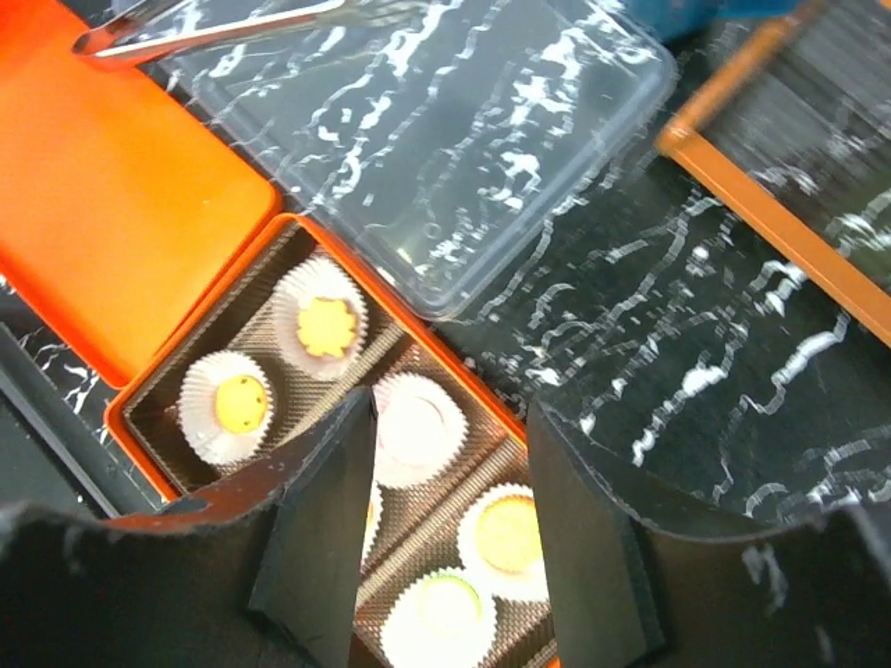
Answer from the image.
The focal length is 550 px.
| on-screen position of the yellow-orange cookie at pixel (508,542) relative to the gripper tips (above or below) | Below. |
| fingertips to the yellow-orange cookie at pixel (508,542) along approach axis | 4.5 centimeters. |
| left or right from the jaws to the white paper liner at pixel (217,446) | Left. |
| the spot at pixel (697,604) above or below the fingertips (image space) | Below. |
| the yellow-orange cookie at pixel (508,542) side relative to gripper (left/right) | Right. |
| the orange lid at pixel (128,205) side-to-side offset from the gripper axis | Left by 26.0 centimeters. |
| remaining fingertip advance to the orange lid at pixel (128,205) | 28.7 centimeters. |
